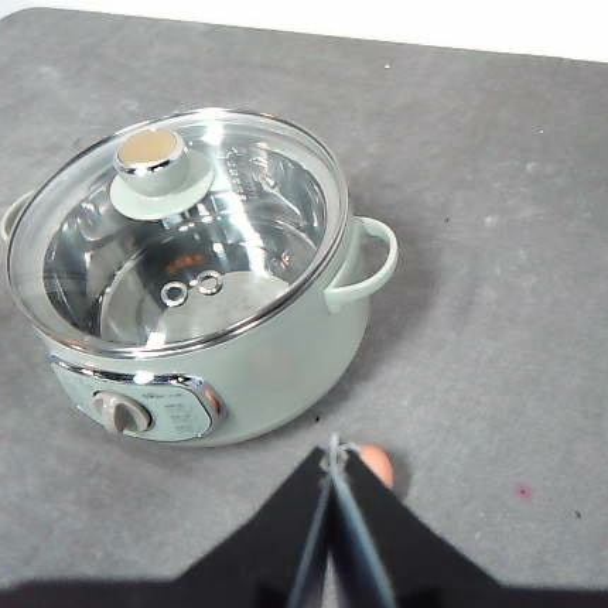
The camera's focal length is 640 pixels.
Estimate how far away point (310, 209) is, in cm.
48.1
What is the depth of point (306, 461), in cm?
11.8
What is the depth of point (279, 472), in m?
0.468
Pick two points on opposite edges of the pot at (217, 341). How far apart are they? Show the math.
True span ≈ 22.5 cm
Edge pixels: (50, 361), (348, 195)
Span in pixels = sqrt((348 - 50)^2 + (361 - 195)^2) = 341 px
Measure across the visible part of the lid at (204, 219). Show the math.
True span ≈ 23.4 cm
Edge pixels: (23, 310), (332, 156)
Span in pixels = sqrt((332 - 23)^2 + (310 - 156)^2) = 345 px
